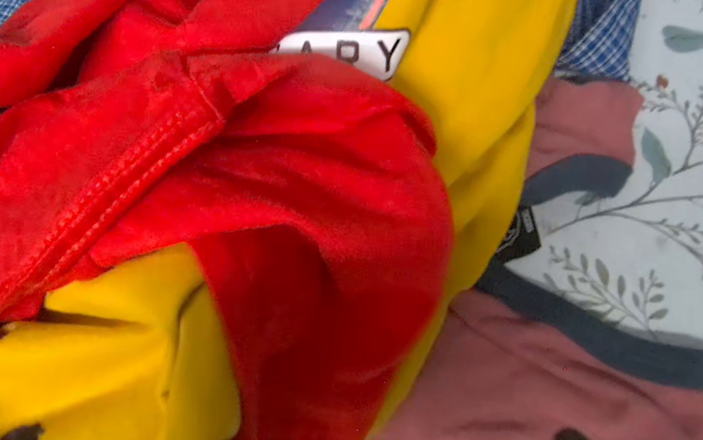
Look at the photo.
(1) Distance, the red cloth located at (66, 163) to the spot at pixel (44, 133)?
[a] 43 mm
[b] 83 mm
[c] 22 mm
Solution: c
(2) closer one? the spot at pixel (455, 172) / the red cloth located at (66, 163)
[a] the spot at pixel (455, 172)
[b] the red cloth located at (66, 163)
Solution: b
(3) Give an estimate of the distance between the spot at pixel (663, 283) and the spot at pixel (397, 87).
[a] 153 mm
[b] 69 mm
Solution: a
(4) The spot at pixel (562, 16) and the spot at pixel (237, 116): which of them is farther from the lens?
[a] the spot at pixel (237, 116)
[b] the spot at pixel (562, 16)
Solution: b
(5) Going by depth from the camera, is the spot at pixel (663, 283) the nearer one relative to the spot at pixel (263, 110)?
[a] Yes
[b] No
Solution: b
(6) the depth at the spot at pixel (44, 133)?
[a] 534 mm
[b] 167 mm
[c] 299 mm
[d] 956 mm
Solution: b
